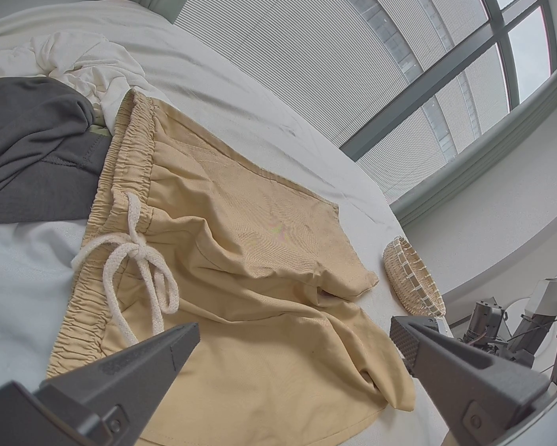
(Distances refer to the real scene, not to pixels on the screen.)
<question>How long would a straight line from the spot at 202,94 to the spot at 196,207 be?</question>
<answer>about 375 mm</answer>
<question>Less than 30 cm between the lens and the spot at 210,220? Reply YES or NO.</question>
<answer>YES</answer>
